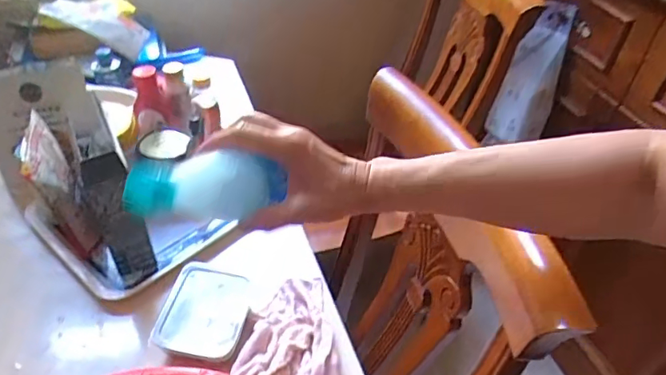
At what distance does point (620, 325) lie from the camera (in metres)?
1.327

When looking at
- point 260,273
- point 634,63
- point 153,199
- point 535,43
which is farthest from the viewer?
point 535,43

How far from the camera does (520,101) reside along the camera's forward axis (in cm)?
150.0

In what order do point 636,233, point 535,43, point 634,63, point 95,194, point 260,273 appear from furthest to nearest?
point 535,43 > point 634,63 > point 260,273 > point 95,194 > point 636,233

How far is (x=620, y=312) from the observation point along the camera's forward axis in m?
1.315

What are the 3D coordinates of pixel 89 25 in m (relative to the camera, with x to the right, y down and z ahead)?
(-0.516, -0.343, 1.078)

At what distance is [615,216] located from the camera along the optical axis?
1.312 feet

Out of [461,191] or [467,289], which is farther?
[467,289]

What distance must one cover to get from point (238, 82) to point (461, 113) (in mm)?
556

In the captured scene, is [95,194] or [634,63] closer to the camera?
[95,194]

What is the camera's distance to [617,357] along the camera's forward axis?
1361mm

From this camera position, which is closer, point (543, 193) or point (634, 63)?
point (543, 193)

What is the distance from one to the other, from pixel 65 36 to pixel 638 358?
149.7 cm

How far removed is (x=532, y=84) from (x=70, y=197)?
1.212 metres

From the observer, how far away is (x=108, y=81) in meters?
1.025

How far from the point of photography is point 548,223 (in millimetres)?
423

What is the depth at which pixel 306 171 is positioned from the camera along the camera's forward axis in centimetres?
44.4

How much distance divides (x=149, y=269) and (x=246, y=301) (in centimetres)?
16.1

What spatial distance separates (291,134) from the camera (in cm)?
44.8

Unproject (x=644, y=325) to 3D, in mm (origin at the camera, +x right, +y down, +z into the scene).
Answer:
(715, 319, 1257)

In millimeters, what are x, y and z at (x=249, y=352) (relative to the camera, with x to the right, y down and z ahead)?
(-102, 197, 614)

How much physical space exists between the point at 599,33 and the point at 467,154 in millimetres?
1027

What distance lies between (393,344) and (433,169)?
415mm
